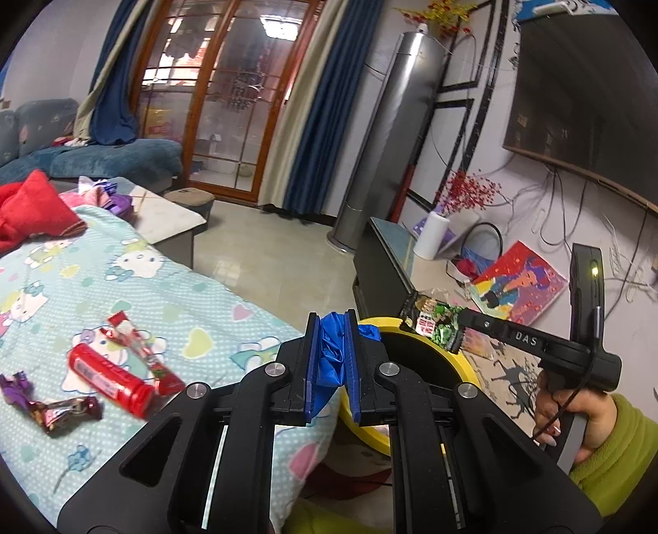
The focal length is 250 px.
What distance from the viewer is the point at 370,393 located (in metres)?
0.068

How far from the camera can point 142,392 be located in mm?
138

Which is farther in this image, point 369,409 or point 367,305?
point 367,305

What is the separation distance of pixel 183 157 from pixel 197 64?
961 mm

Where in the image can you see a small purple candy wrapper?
(66, 411)

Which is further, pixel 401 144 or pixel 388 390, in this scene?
pixel 401 144

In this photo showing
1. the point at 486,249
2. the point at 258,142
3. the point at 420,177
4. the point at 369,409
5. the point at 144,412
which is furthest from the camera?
the point at 258,142

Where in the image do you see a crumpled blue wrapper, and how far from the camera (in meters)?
(331, 353), 0.107 meters

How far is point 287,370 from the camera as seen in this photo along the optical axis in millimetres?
74

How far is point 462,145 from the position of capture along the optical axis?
122.5 cm

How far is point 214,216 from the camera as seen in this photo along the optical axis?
5.879ft

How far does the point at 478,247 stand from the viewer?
0.984m

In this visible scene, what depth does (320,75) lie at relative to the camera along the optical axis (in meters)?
1.523

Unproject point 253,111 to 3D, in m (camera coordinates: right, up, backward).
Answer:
(-0.678, 1.361, -1.925)

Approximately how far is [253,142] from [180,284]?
7.029 ft

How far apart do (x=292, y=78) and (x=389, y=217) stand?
4.854ft

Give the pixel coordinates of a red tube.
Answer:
(109,380)

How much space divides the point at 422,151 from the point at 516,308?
4.789ft

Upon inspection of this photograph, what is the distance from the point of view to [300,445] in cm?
16.7

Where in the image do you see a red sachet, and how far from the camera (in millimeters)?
[136,341], 184 millimeters

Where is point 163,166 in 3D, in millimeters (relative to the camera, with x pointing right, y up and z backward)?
(-1322, 761, -1615)

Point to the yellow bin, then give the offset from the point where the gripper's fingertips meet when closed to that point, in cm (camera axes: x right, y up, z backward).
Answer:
(465,366), offset (25.0, -15.6, -25.6)

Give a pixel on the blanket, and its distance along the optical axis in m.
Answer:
[136,279], 0.263 m
